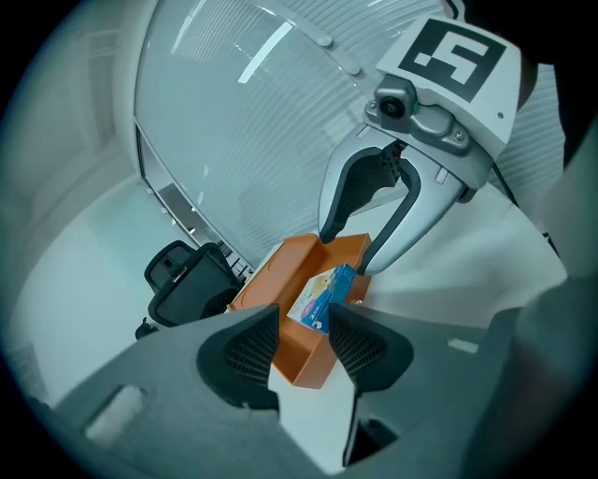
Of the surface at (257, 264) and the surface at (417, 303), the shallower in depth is the surface at (417, 303).
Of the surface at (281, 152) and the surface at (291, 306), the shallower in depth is the surface at (291, 306).
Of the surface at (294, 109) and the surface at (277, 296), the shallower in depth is the surface at (277, 296).
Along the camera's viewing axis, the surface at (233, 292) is 862 mm out.
